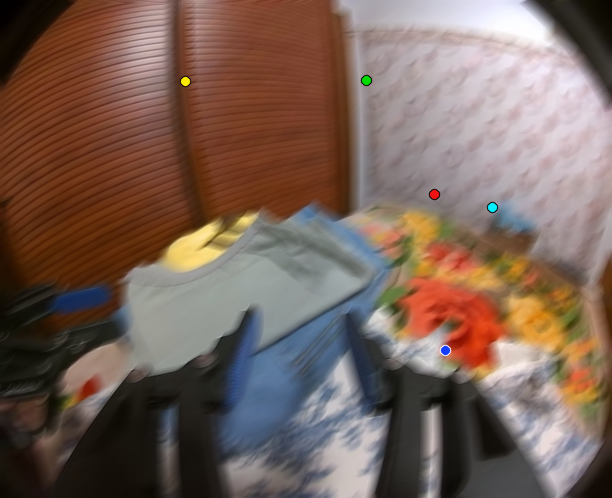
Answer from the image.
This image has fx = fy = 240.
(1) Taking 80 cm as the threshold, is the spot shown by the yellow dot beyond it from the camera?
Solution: No
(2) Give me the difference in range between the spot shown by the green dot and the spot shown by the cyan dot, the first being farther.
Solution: Approximately 26.5 cm
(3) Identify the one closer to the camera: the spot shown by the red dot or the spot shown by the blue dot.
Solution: The spot shown by the blue dot
